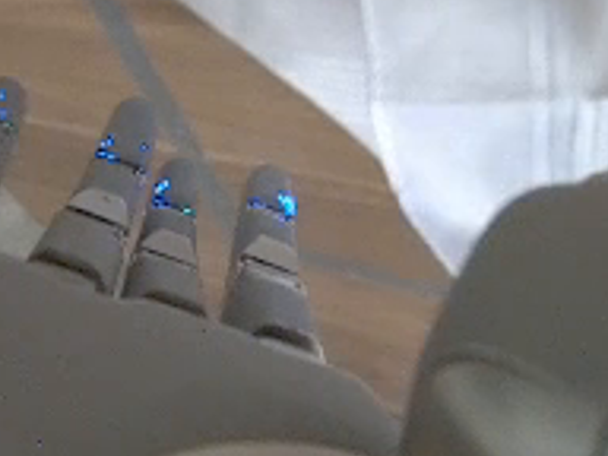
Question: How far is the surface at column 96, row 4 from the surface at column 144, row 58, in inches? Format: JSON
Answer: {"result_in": 1.2}

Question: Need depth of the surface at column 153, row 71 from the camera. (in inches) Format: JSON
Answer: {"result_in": 11.3}

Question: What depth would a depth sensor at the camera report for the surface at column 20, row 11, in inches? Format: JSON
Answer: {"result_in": 10.9}

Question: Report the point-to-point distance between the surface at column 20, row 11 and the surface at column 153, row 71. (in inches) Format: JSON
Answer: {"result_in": 2.5}

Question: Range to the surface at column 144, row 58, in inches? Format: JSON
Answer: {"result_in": 11.1}

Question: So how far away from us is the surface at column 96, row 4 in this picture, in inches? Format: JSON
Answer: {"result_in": 10.2}

